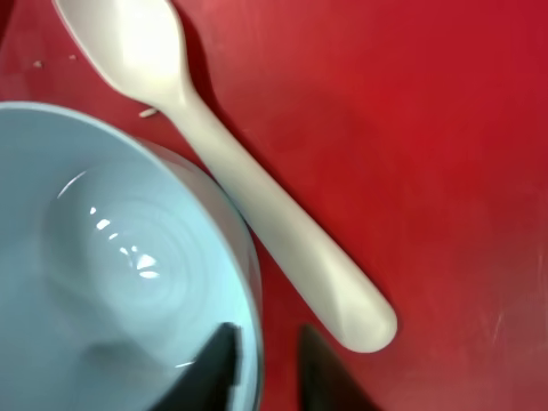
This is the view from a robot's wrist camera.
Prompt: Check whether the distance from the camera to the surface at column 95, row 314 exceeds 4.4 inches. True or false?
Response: true

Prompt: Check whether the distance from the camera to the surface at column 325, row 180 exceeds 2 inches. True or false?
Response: true

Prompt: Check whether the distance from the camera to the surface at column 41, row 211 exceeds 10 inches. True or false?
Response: false

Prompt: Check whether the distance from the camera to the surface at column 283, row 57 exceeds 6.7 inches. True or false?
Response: false

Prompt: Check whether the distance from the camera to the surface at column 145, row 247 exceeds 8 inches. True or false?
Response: false

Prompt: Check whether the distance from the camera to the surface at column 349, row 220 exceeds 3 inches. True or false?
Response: true

